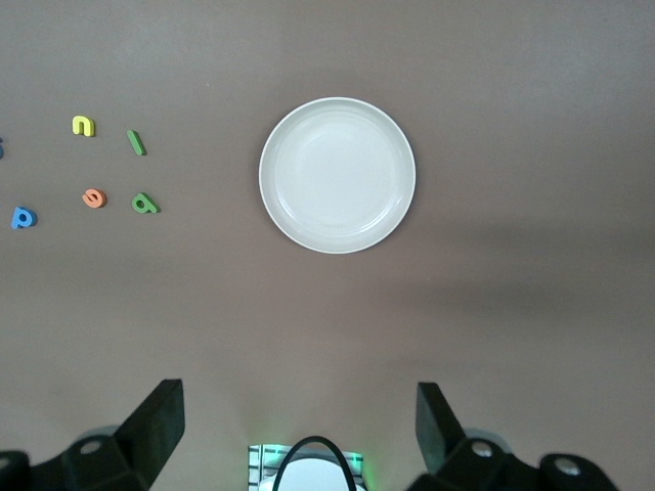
the beige plate @ 337,173 side relative to gripper (left/right): right
Tool tip up/down in camera frame to the beige plate @ 337,173: up
the beige plate @ 337,173 depth along approach from fingertips: 370 millimeters
